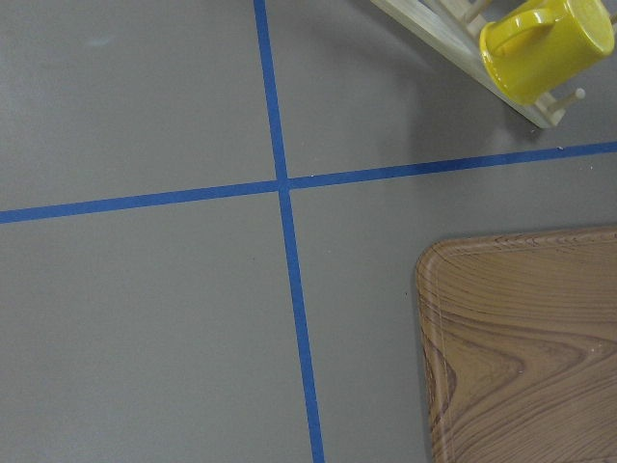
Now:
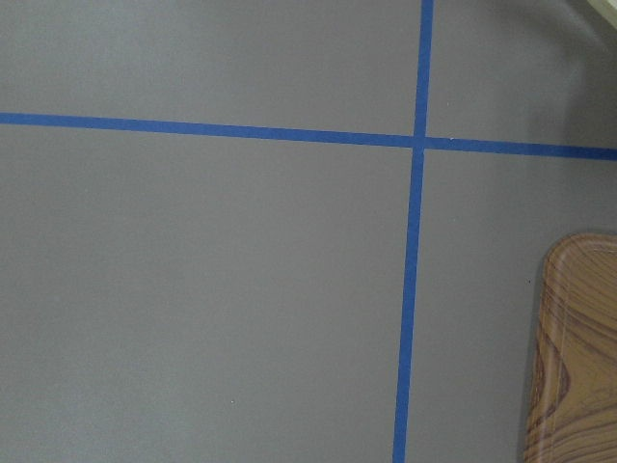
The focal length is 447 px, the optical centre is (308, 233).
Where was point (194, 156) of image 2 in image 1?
[58, 239]
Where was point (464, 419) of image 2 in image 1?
[373, 432]
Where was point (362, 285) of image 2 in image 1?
[256, 332]
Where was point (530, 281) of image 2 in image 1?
[407, 293]
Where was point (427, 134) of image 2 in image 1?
[289, 176]
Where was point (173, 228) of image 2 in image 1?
[51, 317]
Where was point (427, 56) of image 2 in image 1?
[274, 101]
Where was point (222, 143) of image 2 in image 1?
[86, 220]
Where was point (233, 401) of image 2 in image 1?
out of view
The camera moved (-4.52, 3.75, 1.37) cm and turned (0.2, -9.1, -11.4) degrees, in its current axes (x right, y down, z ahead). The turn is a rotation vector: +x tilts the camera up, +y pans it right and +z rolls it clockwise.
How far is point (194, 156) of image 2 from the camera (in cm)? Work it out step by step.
In image 1: (58, 239)
Lens distortion: small
Without the rotation = (58, 239) rotated by (-0.2, 9.1, 11.4) degrees = (147, 201)
Disparity in x = 147 - 194 = -47 px
Pixels from centre = 147 - 308 = -161 px
Depth = (focal length * move right - pixels from centre * move ahead) / disparity = (447 * (-4.52) - (-161) * 1.37) / (-47) = (-2020.44 - (-220.57)) / (-47) = -1799.87 / (-47) = 38.3 cm
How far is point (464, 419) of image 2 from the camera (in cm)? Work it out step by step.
In image 1: (373, 432)
Lens distortion: small
Without the rotation = (373, 432) rotated by (-0.2, 9.1, 11.4) degrees = (405, 456)
Disparity in x = 405 - 464 = -59 px
Pixels from centre = 405 - 308 = 97 px
Depth = (focal length * move right - pixels from centre * move ahead) / disparity = (447 * (-4.52) - 97 * 1.37) / (-59) = (-2020.44 - 132.89) / (-59) = -2153.33 / (-59) = 36.5 cm
